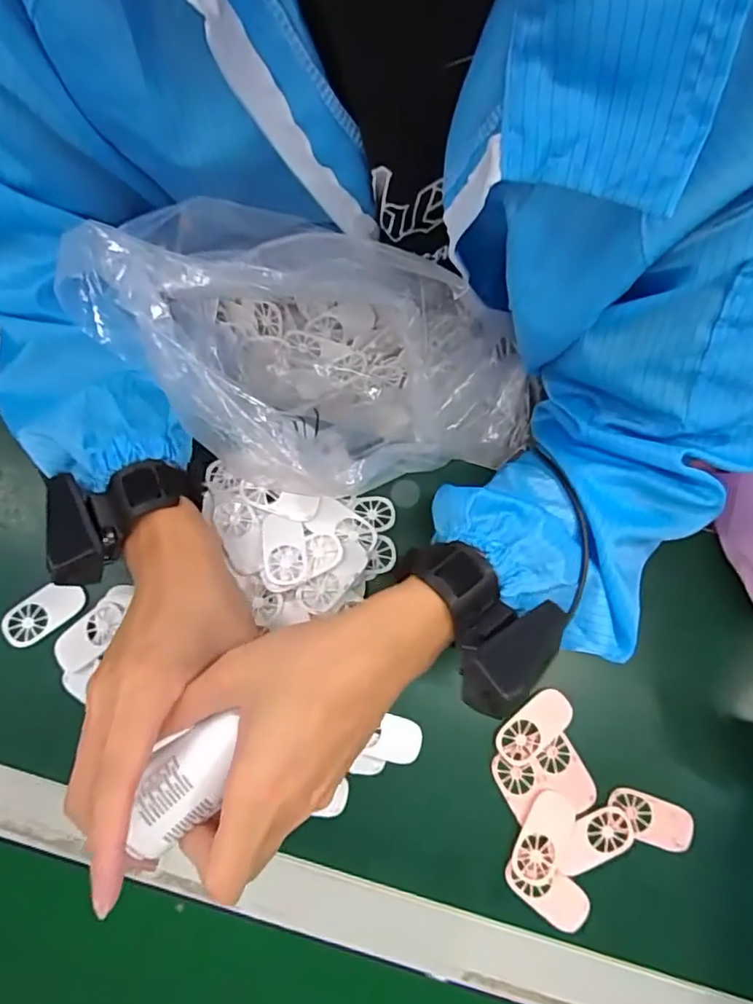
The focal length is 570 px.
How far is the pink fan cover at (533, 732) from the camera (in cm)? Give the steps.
Edges: (501, 758), (565, 696)
Physical span ≈ 6.1 cm
Apparent span = √((565 - 501)² + (758 - 696)²) = 89 px
Depth = focal length × physical span / apparent span = 570 × 6.1 / 89 = 39.1 cm
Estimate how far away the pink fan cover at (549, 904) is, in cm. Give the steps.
Edges: (509, 862), (582, 926)
Physical span ≈ 6.4 cm
Apparent span = √((582 - 509)² + (926 - 862)²) = 97 px
Depth = focal length × physical span / apparent span = 570 × 6.4 / 97 = 37.6 cm
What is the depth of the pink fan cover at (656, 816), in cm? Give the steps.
Edges: (607, 804), (693, 834)
Physical span ≈ 6.2 cm
Apparent span = √((693 - 607)² + (834 - 804)²) = 91 px
Depth = focal length × physical span / apparent span = 570 × 6.2 / 91 = 38.8 cm
